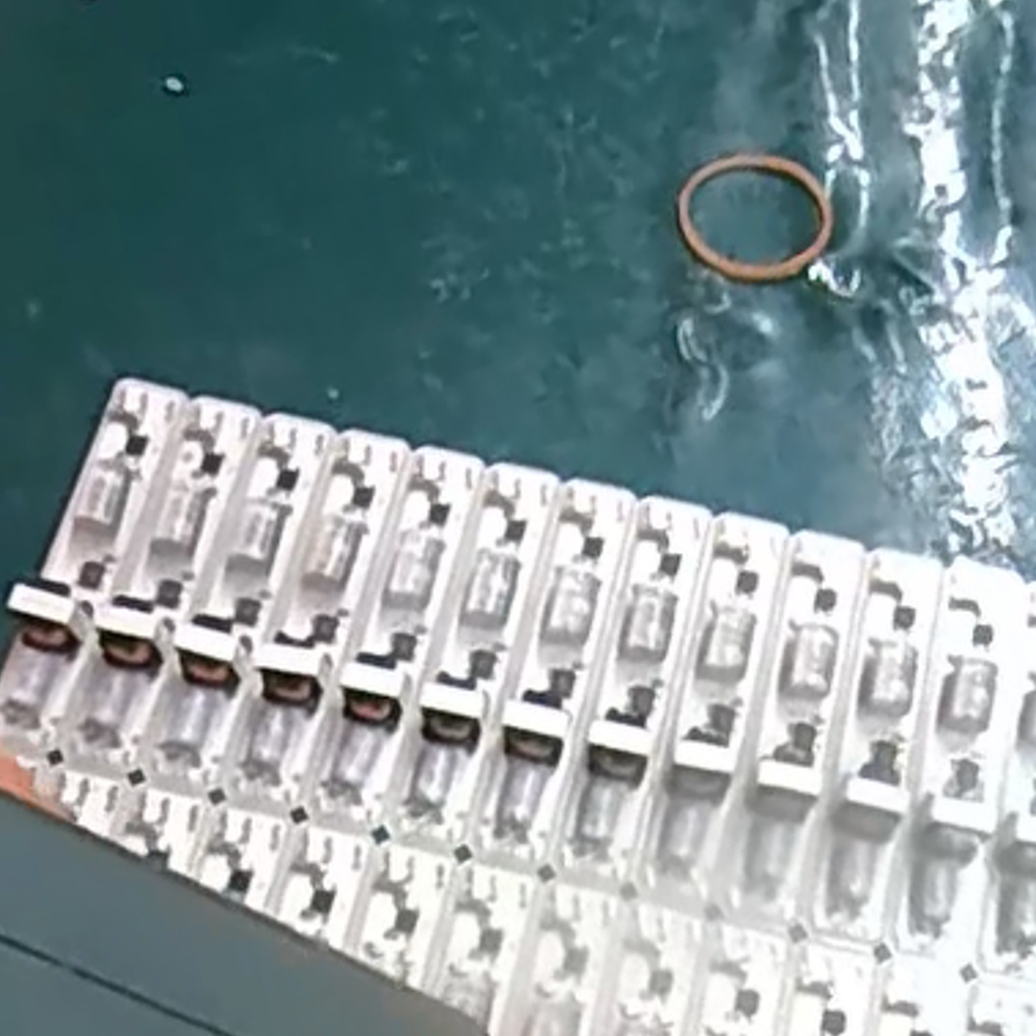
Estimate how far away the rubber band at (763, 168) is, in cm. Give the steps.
Opposite edges: (675, 216), (834, 216)
Real size ≈ 3.3 cm
Size in pixels = 834 - 675 = 159 px
Focal length ≈ 1540 px
Depth = focal length * real size / size in pixels = 1540 * 3.3 / 159 = 32.0 cm
